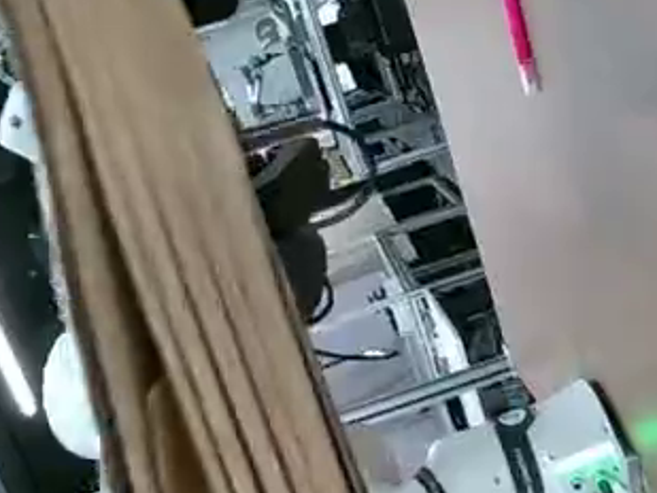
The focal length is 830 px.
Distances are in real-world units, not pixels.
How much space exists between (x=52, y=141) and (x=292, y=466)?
63 mm

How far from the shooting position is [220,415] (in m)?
0.127

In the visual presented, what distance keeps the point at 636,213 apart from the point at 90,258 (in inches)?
27.11

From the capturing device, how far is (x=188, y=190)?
131 millimetres

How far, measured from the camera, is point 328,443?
0.442ft

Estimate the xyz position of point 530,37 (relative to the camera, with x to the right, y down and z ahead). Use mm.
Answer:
(216, -222, 886)

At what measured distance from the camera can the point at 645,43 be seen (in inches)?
24.20

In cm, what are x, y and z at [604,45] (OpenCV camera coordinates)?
(23.2, -16.8, 69.5)

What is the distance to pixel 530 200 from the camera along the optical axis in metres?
1.105

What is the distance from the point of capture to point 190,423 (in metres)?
0.130

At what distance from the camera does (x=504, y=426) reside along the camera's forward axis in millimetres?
1054

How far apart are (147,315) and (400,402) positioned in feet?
5.597

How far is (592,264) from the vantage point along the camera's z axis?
0.918 meters

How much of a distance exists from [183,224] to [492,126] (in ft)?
3.632

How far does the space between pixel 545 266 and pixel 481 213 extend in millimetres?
361

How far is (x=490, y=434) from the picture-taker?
104.4cm

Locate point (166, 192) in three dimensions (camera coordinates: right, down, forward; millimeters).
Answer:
(-25, -8, 130)
